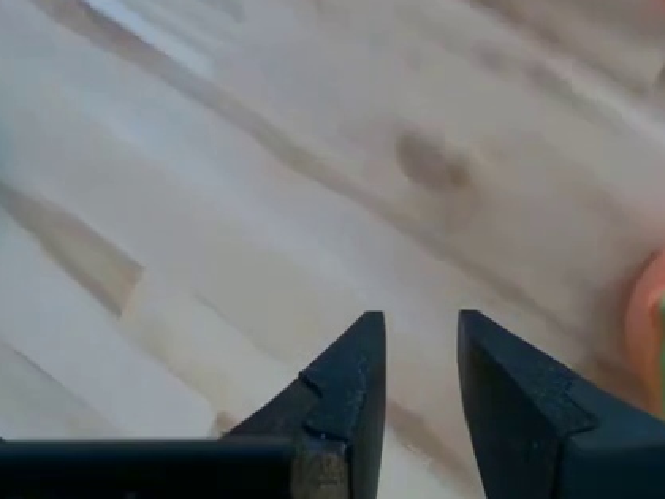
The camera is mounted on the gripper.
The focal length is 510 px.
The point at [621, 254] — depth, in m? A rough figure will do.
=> About 0.20 m.
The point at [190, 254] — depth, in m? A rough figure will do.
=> About 0.26 m.
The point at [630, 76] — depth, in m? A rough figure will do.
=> About 0.19 m.
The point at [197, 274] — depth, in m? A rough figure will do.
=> About 0.26 m.
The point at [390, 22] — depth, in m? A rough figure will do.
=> About 0.22 m.
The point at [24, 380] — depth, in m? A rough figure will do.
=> About 0.29 m.
